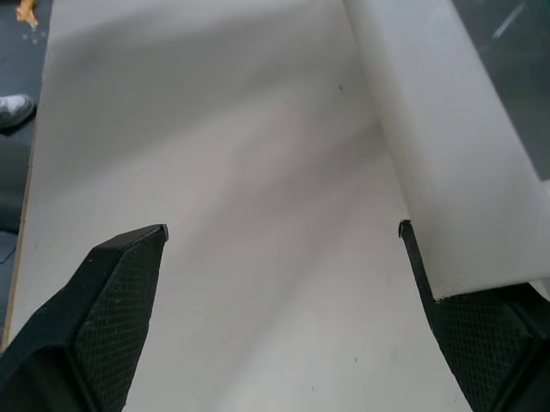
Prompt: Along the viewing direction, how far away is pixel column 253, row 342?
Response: Close to 16.0 centimetres.

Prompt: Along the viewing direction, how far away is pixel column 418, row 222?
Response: Close to 7.2 centimetres.

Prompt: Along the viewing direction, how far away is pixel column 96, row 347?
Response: Close to 6.1 centimetres.

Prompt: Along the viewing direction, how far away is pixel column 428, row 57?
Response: Close to 8.0 centimetres.

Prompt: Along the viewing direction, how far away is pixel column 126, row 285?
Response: Close to 7.2 centimetres.

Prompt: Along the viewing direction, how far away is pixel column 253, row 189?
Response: Close to 20.1 centimetres.

